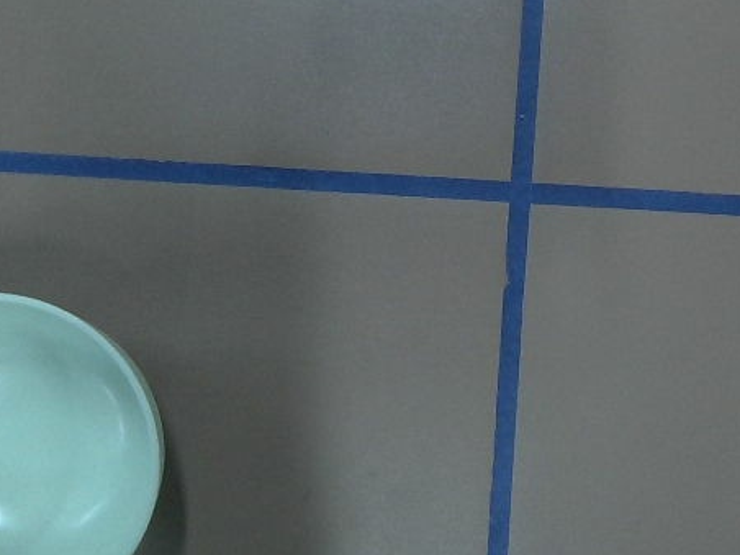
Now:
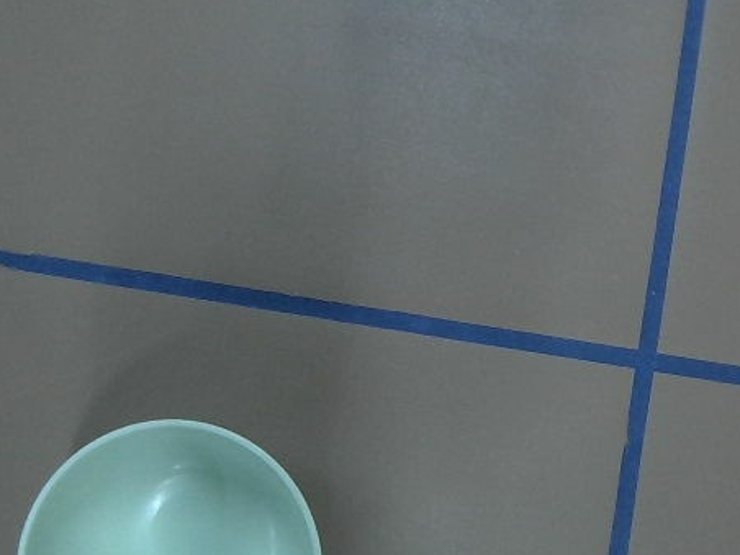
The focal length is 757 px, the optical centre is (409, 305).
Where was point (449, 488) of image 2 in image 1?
[315, 352]
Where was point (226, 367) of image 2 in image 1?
[54, 243]
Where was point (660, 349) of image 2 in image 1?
[534, 179]
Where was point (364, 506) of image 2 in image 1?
[224, 381]
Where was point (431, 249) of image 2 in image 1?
[269, 90]
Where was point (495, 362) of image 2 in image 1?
[353, 209]
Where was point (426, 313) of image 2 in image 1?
[271, 162]
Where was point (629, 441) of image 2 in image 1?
[509, 282]
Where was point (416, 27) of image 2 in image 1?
out of view
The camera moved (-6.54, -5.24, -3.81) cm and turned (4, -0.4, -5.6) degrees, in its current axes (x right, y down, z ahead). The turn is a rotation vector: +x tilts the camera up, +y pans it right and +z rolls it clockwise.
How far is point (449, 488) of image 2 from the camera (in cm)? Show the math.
Same point in image 1: (315, 352)
Lens distortion: small
With the camera's turn undone = (315, 352) rotated by (-4, 0.4, 5.6) degrees = (313, 396)
Shift in x = 313 − 449 = -136 px
Pixels from centre = 313 − 409 = -96 px
Depth = (focal length × move right − pixels from centre × move ahead) / shift = (757 × (-6.54) − (-96) × (-3.81)) / (-136) = (-4950.78 − 365.76) / (-136) = -5316.54 / (-136) = 39.1 cm
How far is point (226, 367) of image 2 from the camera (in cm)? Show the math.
Same point in image 1: (54, 243)
Lens distortion: small
With the camera's turn undone = (54, 243) rotated by (-4, 0.4, 5.6) degrees = (67, 262)
Shift in x = 67 − 226 = -159 px
Pixels from centre = 67 − 409 = -342 px
Depth = (focal length × move right − pixels from centre × move ahead) / shift = (757 × (-6.54) − (-342) × (-3.81)) / (-159) = (-4950.78 − 1303.02) / (-159) = -6253.8 / (-159) = 39.3 cm
